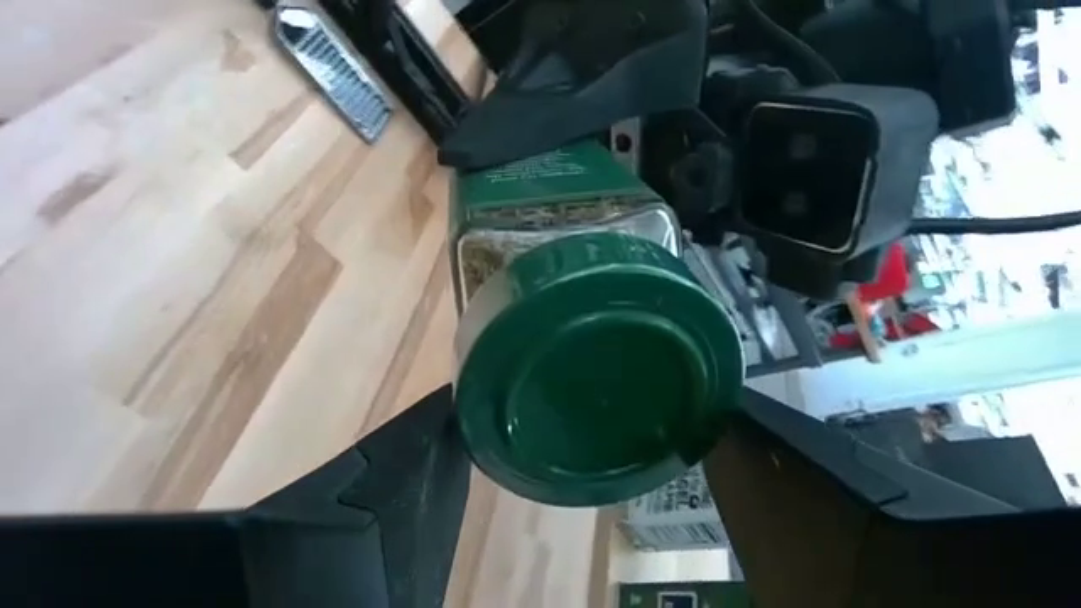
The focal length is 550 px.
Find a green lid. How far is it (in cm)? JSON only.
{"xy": [598, 385], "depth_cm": 8.4}
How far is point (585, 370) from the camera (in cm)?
8.3
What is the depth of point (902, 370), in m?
4.173
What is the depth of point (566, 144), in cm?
14.1
